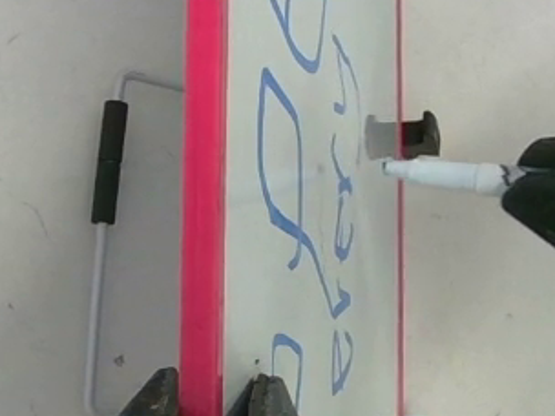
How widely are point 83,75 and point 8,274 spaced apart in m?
0.092

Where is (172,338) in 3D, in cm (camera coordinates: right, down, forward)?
(-4.7, 5.8, 34.7)

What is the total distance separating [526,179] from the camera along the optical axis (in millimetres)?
225

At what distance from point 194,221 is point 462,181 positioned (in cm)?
13.6

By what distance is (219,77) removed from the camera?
0.131m

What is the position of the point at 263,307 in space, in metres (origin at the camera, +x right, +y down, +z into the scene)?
(-0.003, 0.019, 0.150)

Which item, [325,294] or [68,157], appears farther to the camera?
[68,157]

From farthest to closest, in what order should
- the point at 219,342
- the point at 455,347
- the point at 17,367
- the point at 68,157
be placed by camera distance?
1. the point at 455,347
2. the point at 68,157
3. the point at 17,367
4. the point at 219,342

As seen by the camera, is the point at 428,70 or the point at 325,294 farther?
the point at 428,70

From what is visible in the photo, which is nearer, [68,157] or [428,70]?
[68,157]

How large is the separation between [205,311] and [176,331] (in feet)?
0.759

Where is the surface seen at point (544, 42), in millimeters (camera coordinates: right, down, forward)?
(162, -99, 501)

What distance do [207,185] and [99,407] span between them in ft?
0.742

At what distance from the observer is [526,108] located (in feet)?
1.592

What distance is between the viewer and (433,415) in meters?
0.417

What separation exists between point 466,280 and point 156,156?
192 millimetres

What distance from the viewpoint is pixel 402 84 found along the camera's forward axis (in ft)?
1.445

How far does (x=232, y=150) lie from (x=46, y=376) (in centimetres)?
21.5

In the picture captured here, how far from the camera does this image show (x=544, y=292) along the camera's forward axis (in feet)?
1.552

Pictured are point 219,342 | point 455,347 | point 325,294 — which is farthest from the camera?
point 455,347

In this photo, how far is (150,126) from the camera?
358 mm

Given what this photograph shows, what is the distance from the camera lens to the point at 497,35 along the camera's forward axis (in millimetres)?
481

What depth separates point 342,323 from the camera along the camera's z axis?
0.230 m
